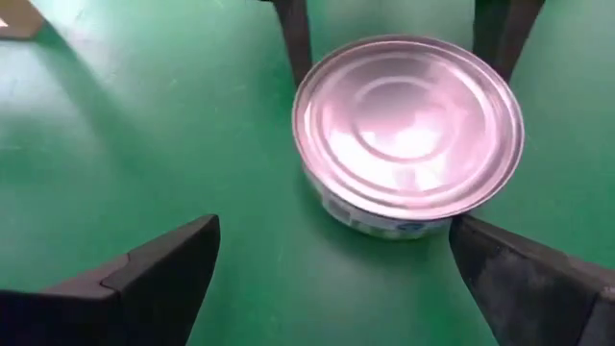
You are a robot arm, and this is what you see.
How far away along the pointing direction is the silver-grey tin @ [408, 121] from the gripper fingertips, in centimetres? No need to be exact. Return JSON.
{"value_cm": 2}
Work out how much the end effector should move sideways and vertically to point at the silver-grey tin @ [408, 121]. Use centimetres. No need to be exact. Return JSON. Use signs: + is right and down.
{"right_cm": 3, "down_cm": -3}
